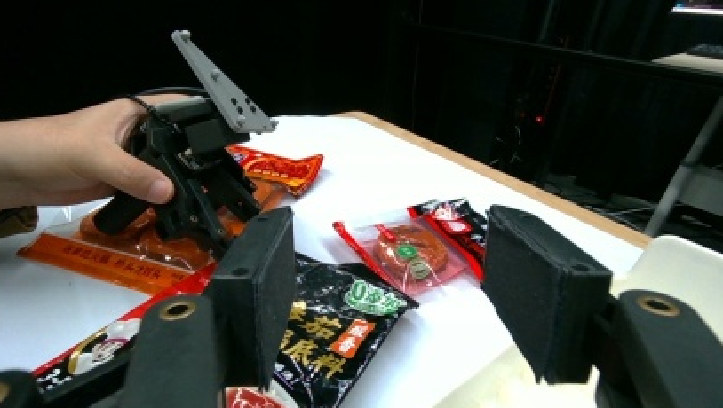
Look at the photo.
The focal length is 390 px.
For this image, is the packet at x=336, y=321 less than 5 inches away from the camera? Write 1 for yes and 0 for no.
0
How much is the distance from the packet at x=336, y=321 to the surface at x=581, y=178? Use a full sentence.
The vector from the packet at x=336, y=321 to the surface at x=581, y=178 has a length of 85.5 inches.
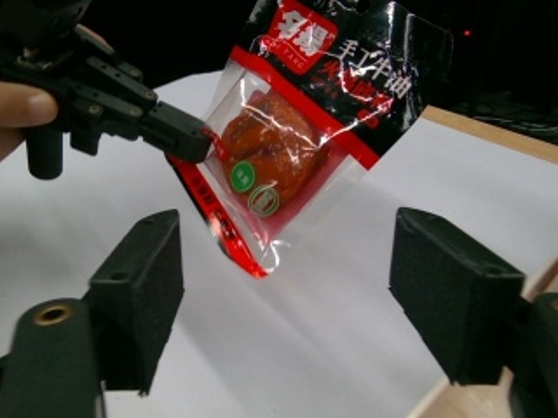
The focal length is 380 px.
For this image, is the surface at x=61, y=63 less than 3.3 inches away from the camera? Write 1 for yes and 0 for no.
0
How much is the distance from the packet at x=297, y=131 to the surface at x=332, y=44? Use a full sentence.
The vector from the packet at x=297, y=131 to the surface at x=332, y=44 has a length of 1.9 inches.
